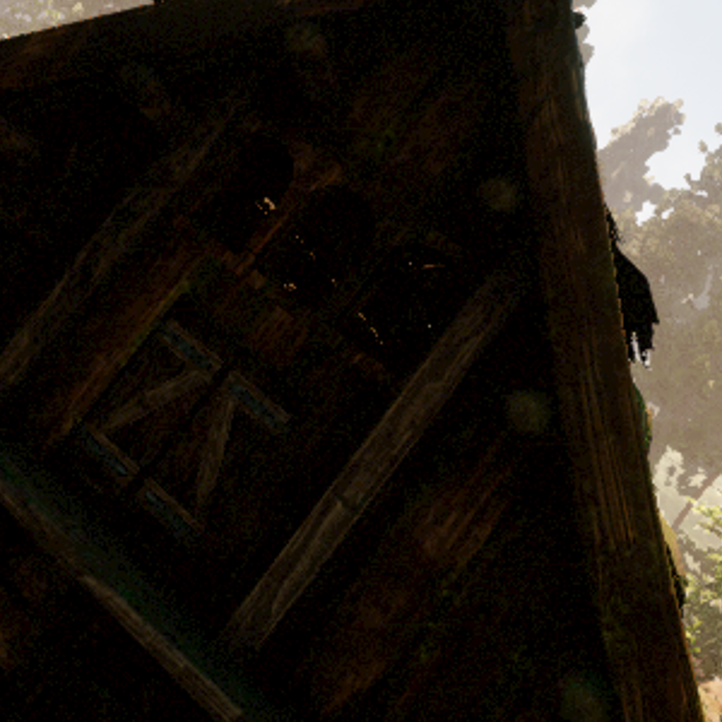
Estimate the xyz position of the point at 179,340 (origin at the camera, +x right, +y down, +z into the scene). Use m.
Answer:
(-1.07, -0.13, 4.52)

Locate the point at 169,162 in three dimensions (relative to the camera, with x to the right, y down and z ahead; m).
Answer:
(-1.16, -1.21, 4.57)

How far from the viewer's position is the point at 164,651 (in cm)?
372

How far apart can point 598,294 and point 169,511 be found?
2569 millimetres

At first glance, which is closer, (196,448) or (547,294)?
(547,294)

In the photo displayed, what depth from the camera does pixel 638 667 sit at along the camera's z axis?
3.28 metres

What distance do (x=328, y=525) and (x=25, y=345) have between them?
2.11 metres

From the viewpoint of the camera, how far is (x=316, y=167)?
4.48 m

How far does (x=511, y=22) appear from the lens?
3793 mm

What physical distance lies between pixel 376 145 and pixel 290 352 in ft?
4.37

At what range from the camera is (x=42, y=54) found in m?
4.36

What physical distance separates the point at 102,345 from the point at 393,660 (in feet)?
7.91

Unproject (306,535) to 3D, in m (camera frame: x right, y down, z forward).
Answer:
(-0.28, 0.88, 4.05)

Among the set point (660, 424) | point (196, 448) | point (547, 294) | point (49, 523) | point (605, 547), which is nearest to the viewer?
point (605, 547)

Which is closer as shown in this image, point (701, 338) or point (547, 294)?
point (547, 294)

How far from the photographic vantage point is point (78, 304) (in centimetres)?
454

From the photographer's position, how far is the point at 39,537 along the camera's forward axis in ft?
12.9

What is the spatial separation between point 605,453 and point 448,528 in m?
0.99

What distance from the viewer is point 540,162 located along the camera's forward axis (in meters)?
3.69

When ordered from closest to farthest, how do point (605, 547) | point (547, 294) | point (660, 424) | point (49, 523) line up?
point (605, 547)
point (547, 294)
point (49, 523)
point (660, 424)

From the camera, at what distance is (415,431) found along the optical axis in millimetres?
4038

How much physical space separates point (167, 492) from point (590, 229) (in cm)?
268

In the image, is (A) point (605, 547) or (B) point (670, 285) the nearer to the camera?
(A) point (605, 547)
